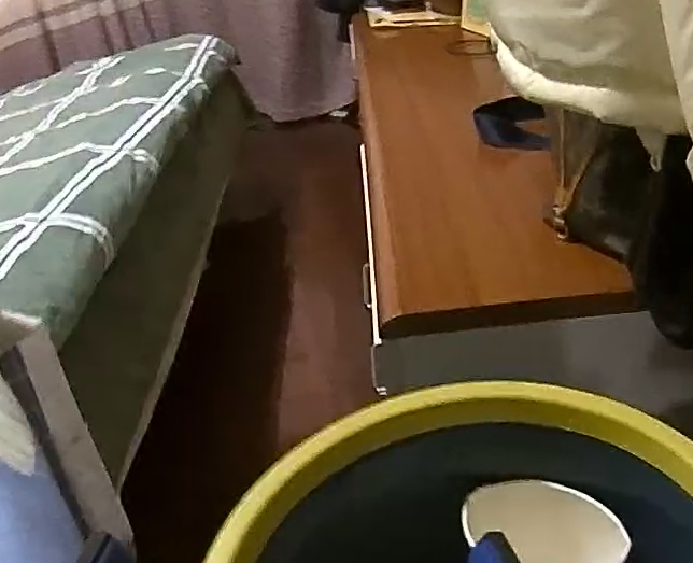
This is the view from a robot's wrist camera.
The surface at (18, 41) is at a depth of 2.652m.
The range from the camera to the surface at (670, 114) is 0.265m.
Out of the surface at (313, 237) and the surface at (347, 351), closest to the camera is the surface at (347, 351).
From the camera's viewpoint, the closer of the surface at (661, 170) and the surface at (51, 436) is the surface at (661, 170).
As far as I can tell, the surface at (413, 222) is 0.719m from the camera.
